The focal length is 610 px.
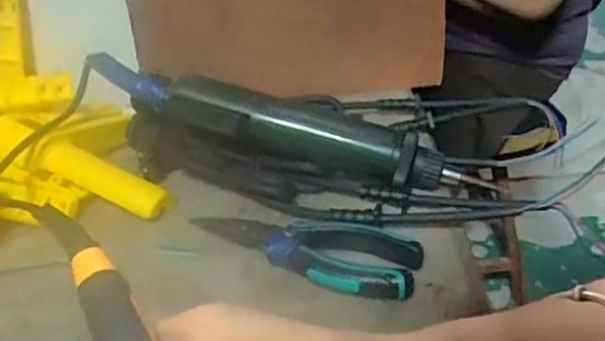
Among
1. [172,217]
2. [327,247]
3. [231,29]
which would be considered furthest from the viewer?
[231,29]

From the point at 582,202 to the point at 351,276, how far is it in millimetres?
1660

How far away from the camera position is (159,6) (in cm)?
56.9

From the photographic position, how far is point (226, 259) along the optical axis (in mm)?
396

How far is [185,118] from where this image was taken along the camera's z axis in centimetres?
45.0

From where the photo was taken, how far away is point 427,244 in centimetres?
39.3

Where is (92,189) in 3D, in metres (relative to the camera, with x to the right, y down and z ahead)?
(-0.155, 0.014, 0.448)

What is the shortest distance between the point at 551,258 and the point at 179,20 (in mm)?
1256

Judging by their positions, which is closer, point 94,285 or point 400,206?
point 94,285

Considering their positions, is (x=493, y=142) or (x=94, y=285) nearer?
(x=94, y=285)

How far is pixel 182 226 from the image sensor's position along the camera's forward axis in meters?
0.42

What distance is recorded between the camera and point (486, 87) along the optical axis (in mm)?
1063

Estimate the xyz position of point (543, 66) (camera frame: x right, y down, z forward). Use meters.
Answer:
(0.414, -0.178, 1.042)

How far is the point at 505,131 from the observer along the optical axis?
101.1 centimetres

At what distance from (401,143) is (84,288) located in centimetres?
25.9

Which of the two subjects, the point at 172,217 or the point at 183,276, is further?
the point at 172,217

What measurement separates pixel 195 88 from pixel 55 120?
123 mm

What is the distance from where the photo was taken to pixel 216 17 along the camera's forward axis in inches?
21.73

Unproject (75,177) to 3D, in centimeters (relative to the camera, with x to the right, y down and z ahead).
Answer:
(-16.9, 0.6, 45.3)

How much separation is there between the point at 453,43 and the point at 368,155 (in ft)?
2.05

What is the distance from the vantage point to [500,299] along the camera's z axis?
1.49 metres

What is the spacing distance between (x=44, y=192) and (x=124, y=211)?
72mm

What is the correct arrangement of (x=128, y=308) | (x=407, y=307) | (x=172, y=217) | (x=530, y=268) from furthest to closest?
(x=530, y=268) > (x=172, y=217) > (x=407, y=307) > (x=128, y=308)
